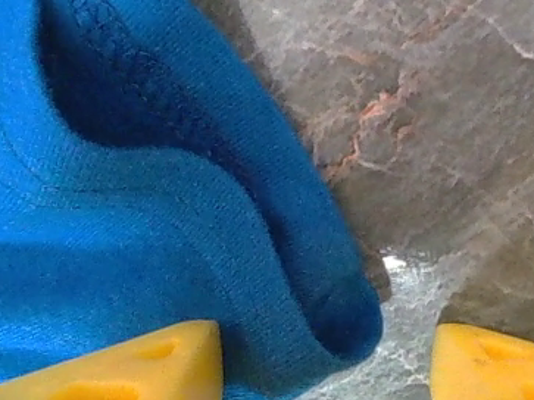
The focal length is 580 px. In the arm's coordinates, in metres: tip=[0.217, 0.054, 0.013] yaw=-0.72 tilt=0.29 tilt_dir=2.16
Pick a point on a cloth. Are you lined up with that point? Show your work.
Cloth: at (80, 180)
Going straight down, the gripper lands at: (329, 346)
Gap right in the picture ≈ -0.036 m
Gap up in the picture ≈ 0.030 m
Picture right, in the arm's axes = (cos(yaw), sin(yaw)) = (cos(-0.72), sin(-0.72)) = (0.752, -0.659)
Picture up, in the arm's axes = (-sin(yaw), cos(yaw)) = (0.659, 0.752)
Move = gap right * picture right + gap up * picture up = -0.036 * (0.752, -0.659) + 0.030 * (0.659, 0.752) = (-0.007, 0.046) m
Goal = tip + move = (0.217, 0.054) + (-0.007, 0.046) = (0.210, 0.100) m
Distance to move = sqrt((-0.007)^2 + 0.046^2) = 0.047 m
Lined up (within 0.02 m)? 0.047 >= 0.02, so no
